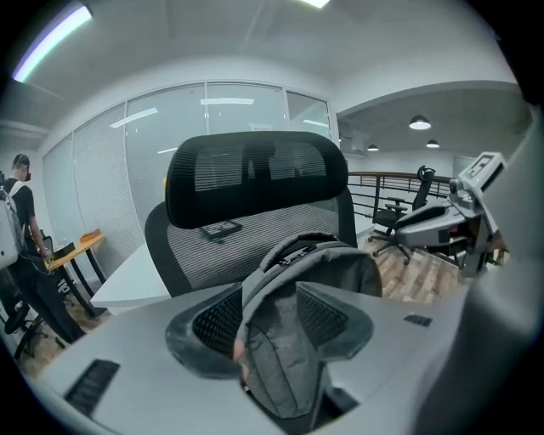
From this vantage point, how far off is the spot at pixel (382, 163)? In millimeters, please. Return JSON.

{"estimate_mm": 4384}

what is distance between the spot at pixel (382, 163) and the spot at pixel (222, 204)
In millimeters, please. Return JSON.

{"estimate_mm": 6999}

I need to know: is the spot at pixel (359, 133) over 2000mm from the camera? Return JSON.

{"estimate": true}

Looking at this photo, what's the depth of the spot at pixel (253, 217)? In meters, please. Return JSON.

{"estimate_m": 0.267}

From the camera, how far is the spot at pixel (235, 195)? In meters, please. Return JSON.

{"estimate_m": 0.219}

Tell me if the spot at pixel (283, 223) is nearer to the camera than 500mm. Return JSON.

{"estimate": true}

